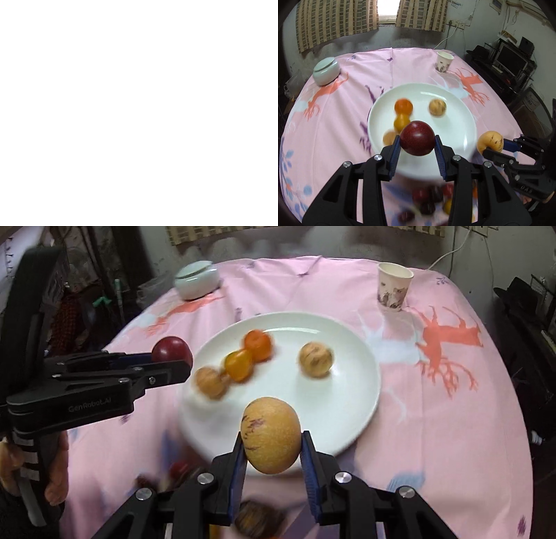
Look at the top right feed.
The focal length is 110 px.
**the dark red plum @ (418, 138), width
Reply in plain English.**
It measures about 3.7 centimetres.

**farther from camera: the white plate @ (467, 125) or the dark red plum @ (418, 138)? Reply in plain English.**
The white plate is more distant.

